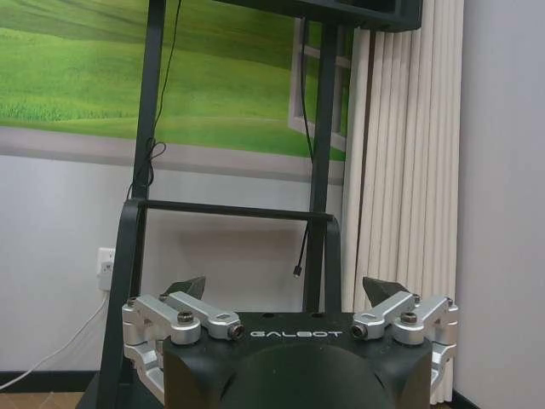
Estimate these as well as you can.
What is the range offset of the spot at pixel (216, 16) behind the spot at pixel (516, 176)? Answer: 173 millimetres
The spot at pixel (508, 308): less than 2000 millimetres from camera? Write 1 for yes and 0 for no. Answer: 1
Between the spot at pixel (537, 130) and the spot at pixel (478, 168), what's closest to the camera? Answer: the spot at pixel (537, 130)
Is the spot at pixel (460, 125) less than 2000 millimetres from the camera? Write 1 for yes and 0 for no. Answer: 1
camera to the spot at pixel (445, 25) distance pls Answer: 1066 millimetres
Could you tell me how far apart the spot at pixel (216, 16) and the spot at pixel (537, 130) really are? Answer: 990 millimetres
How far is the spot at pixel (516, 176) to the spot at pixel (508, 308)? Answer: 362 millimetres
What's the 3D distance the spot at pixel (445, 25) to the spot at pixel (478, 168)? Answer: 472 millimetres
